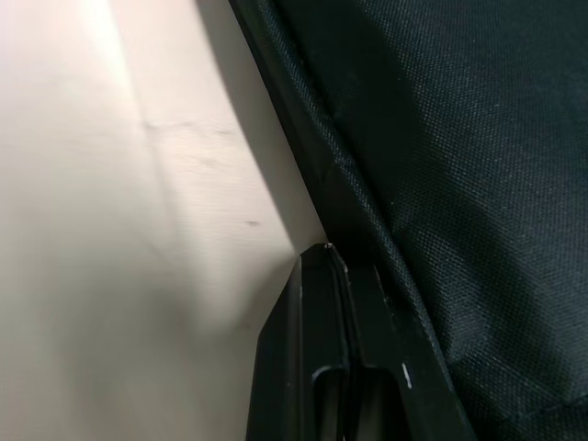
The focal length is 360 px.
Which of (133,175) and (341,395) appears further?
(133,175)

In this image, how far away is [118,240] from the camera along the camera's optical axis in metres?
0.09

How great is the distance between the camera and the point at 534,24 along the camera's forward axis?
0.10 m

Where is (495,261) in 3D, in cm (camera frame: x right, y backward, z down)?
(4.0, -7.3, 0.8)

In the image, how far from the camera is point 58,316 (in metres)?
0.08

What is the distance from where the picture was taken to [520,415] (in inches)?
2.73

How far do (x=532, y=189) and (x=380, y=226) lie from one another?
3.5 cm

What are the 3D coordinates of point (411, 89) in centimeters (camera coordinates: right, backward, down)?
(2.5, -7.8, -2.8)

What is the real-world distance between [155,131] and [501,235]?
0.09 meters

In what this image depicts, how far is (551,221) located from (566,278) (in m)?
0.01

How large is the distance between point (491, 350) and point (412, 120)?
0.05 metres

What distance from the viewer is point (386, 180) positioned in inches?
3.07

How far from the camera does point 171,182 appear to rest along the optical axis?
9.5cm

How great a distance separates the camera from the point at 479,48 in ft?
0.28

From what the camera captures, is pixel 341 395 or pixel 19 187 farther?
pixel 19 187

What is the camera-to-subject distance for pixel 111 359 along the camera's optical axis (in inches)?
3.08

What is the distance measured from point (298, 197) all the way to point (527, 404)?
70 mm

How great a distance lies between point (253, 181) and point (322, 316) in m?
0.05

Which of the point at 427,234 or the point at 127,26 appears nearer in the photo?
the point at 427,234

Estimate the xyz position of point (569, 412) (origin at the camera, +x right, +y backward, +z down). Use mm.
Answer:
(53, -69, 37)

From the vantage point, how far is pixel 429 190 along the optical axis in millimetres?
75
